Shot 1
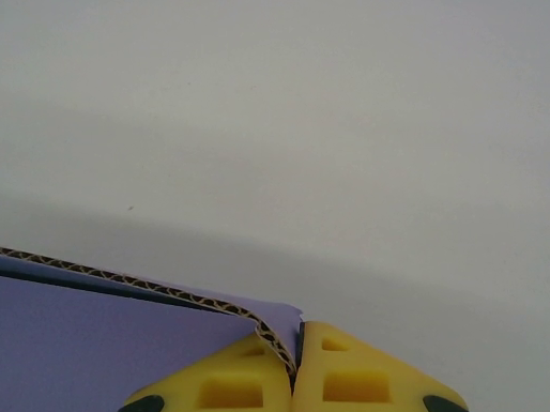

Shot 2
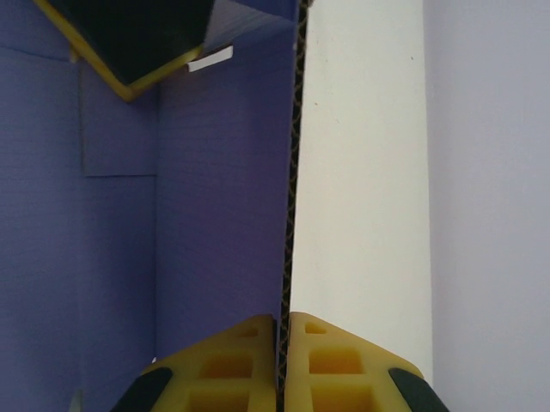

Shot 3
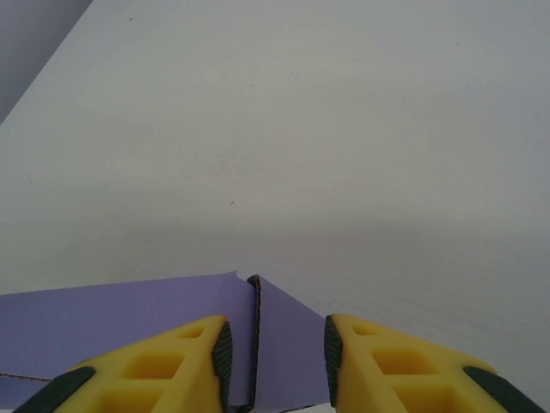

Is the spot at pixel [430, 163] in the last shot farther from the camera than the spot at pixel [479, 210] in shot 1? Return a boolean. false
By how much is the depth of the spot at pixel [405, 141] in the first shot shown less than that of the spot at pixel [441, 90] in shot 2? 20.3 cm
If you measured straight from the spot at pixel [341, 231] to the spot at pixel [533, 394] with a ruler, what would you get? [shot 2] 49.9 cm
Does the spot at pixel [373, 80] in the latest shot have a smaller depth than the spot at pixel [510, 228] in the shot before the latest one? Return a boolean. true
